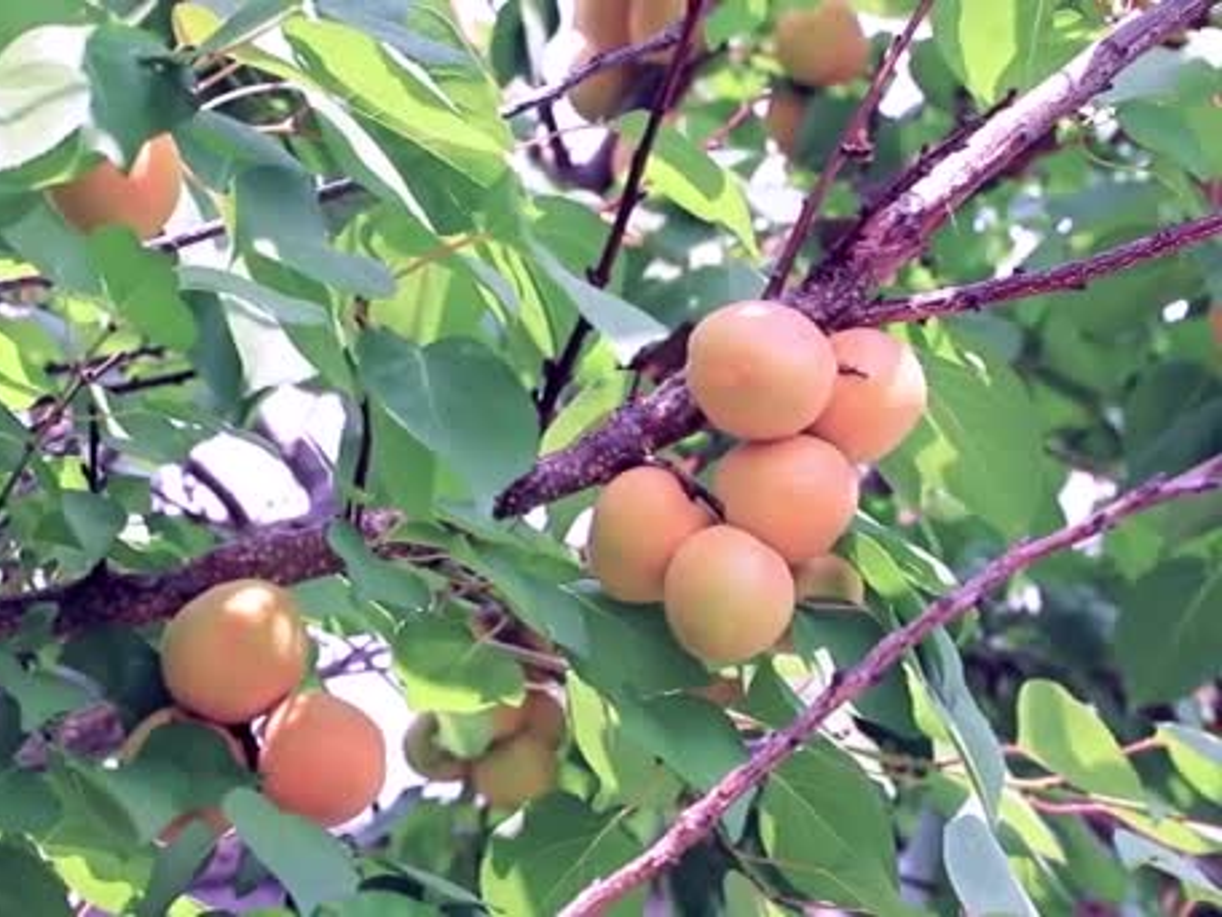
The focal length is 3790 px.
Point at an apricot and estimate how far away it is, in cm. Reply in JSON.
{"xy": [759, 371], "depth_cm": 117.9}
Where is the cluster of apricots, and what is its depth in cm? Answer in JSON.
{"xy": [759, 478], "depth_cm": 120.4}
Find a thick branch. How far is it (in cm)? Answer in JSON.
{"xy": [73, 607], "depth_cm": 122.4}
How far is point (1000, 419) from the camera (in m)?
1.311
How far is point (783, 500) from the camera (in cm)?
119.8
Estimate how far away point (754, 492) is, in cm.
120.5
